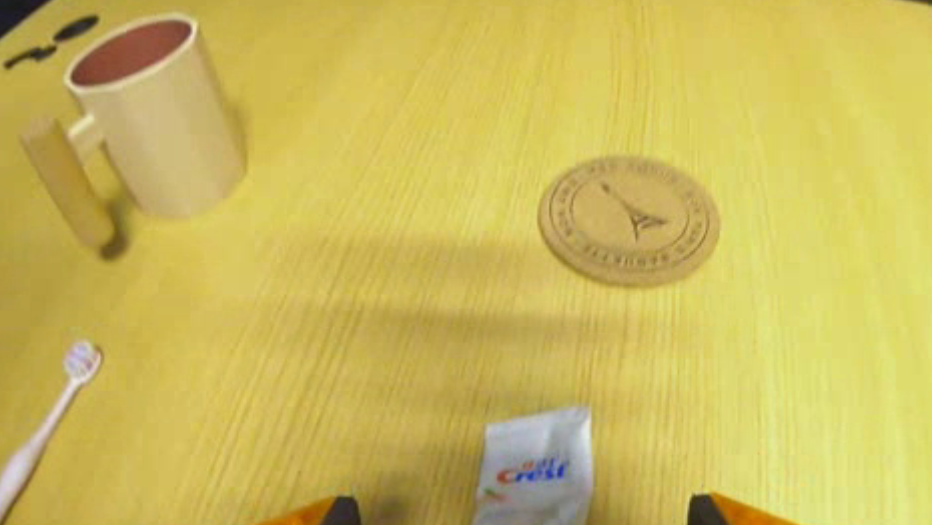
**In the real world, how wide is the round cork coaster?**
3.8 inches

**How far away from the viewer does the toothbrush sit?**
8.6 inches

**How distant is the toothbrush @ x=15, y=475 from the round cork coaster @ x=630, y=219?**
14.0 inches

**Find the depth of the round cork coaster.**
13.4 inches

